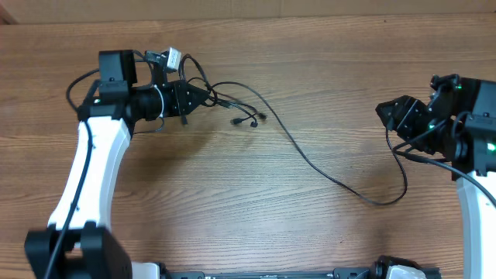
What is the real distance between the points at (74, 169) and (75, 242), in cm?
9.5
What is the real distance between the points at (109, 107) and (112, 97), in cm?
2.3
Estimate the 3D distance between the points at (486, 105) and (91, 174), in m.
0.547
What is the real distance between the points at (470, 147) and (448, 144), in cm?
3.8
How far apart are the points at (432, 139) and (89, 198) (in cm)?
51.7
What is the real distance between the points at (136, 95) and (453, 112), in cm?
52.4
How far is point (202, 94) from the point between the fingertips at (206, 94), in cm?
1.4
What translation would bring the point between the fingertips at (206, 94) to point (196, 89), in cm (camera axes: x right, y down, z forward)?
-1.8, -0.8, -2.6
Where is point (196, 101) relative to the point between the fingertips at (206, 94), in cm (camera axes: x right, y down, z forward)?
-1.7, 1.8, -2.9
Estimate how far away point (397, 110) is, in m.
0.624
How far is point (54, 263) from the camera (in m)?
0.411
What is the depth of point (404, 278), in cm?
61.7
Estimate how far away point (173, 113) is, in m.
0.680
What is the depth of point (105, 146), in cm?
49.5
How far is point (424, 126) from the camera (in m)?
0.589
